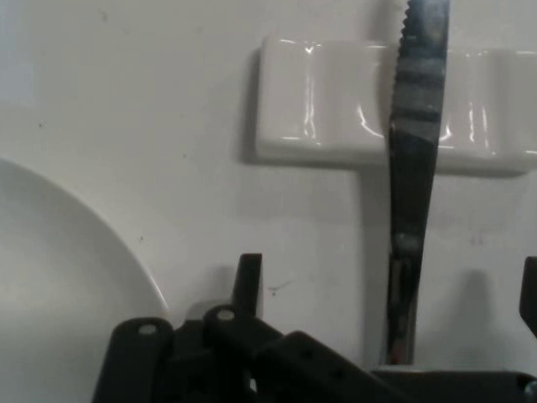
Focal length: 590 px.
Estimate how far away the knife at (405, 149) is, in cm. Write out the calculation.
Real size: about 1.7 cm
Opposite edges: (388, 148), (437, 153)
Size in pixels = sqrt((437 - 388)^2 + (153 - 148)^2) = 49 px
Distance = focal length * real size / size in pixels = 590 * 1.7 / 49 = 20.5 cm
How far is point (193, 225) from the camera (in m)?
0.212
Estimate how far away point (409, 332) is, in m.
0.204
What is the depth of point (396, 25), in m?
0.226
